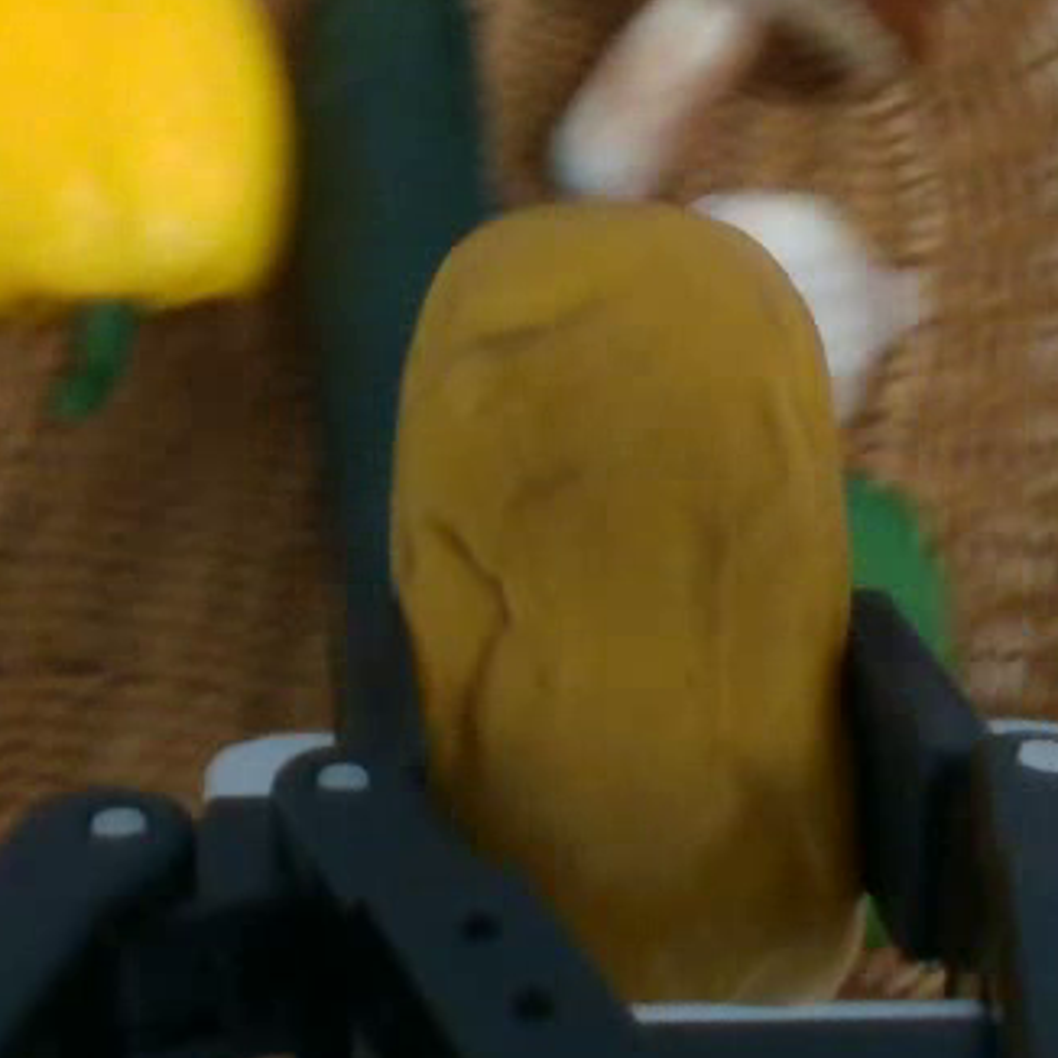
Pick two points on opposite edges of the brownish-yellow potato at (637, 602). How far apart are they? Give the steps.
True size ~ 4.0 cm
Opposite edges: (404, 608), (849, 598)
Size in pixels = sqrt((849 - 404)**2 + (608 - 598)**2) = 445 px
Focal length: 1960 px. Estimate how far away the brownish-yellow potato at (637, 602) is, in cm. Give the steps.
Depth = focal length * true size / size in pixels = 1960 * 4.0 / 445 = 17.6 cm
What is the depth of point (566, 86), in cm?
41.2
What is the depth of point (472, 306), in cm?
18.3
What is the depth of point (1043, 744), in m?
0.143
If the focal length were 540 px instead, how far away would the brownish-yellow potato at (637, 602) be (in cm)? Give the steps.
Depth = focal length * true size / size in pixels = 540 * 4.0 / 445 = 4.9 cm
